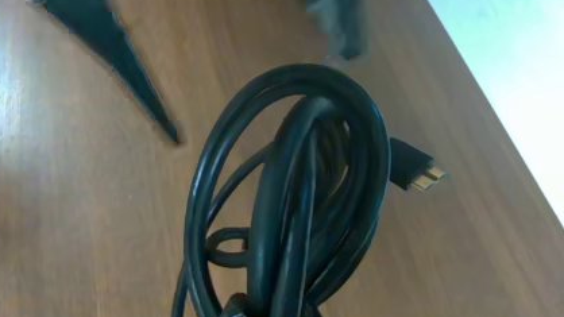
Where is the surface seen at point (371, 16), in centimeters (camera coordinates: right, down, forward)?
(14.8, -23.3, 72.5)

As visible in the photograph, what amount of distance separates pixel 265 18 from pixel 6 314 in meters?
0.49

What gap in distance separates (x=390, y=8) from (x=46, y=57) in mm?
540

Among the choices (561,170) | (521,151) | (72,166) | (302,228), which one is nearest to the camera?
(302,228)

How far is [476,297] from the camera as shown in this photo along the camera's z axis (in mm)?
503

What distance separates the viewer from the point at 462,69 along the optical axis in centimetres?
72.2

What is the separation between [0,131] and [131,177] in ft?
0.45

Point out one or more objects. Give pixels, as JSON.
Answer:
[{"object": "cables", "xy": [292, 196]}]

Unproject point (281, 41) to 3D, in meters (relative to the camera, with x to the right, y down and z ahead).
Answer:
(-0.001, -0.168, 0.632)

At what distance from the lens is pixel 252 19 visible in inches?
25.14

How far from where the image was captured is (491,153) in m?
0.64

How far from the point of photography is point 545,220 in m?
0.60

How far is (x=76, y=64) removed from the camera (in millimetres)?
510

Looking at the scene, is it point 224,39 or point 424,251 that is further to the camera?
point 224,39

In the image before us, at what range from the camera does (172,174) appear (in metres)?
0.47

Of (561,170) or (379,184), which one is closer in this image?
(379,184)

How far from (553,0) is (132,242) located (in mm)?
612

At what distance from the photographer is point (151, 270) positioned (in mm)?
414
